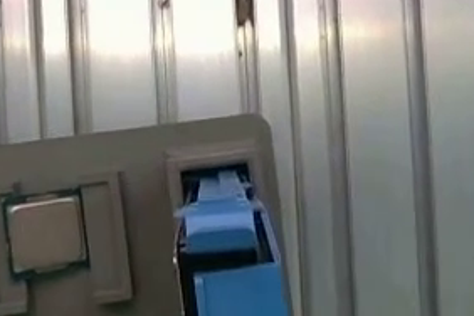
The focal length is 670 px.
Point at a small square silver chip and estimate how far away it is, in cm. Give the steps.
Location: (44, 236)
Edges: (41, 195), (51, 270)
Size in the image = sqrt((51 - 41)^2 + (270 - 195)^2) = 76 px
Actual size: about 3.4 cm
Depth = focal length * actual size / size in the image = 670 * 3.4 / 76 = 30.0 cm
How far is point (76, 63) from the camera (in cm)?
32.1
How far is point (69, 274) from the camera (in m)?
0.305
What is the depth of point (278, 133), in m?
0.318
